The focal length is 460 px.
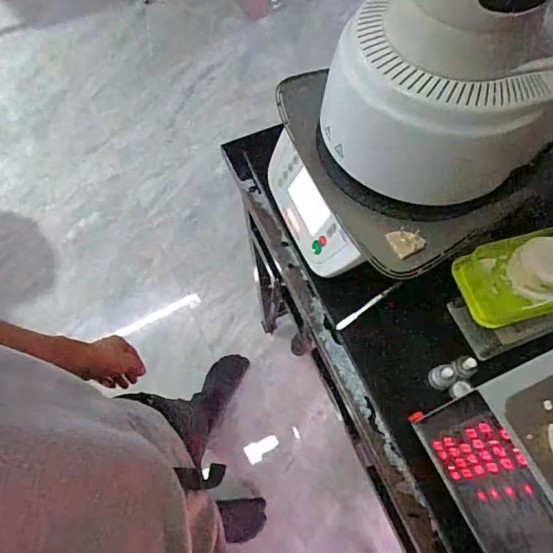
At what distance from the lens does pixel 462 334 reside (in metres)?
0.687

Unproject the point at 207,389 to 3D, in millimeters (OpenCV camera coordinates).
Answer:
(-206, 334, 1358)

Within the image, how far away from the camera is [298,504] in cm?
125.5

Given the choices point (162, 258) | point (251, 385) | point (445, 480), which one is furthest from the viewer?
point (162, 258)

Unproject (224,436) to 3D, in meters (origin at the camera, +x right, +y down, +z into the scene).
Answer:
(-0.153, 0.467, 1.339)

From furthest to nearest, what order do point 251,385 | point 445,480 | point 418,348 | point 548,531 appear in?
point 251,385, point 418,348, point 445,480, point 548,531

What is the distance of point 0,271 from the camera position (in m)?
1.483

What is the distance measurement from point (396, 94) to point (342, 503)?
3.723 ft

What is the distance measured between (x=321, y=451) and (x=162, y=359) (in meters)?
0.550

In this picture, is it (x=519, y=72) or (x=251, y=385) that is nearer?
(x=519, y=72)

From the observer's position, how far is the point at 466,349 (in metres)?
0.680

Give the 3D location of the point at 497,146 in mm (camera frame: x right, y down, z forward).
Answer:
(250, -147, 514)

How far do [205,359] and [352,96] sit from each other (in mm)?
1048

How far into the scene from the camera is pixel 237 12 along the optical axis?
6.655ft

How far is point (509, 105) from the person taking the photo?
46.9 centimetres

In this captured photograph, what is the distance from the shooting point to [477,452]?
511 mm

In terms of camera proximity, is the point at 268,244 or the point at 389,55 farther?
the point at 268,244

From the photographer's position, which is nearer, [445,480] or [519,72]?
[519,72]

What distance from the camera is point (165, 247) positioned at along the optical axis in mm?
1633

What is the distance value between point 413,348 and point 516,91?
0.379 metres

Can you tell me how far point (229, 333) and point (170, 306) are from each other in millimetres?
218

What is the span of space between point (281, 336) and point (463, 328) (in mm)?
824

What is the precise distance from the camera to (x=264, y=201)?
807mm
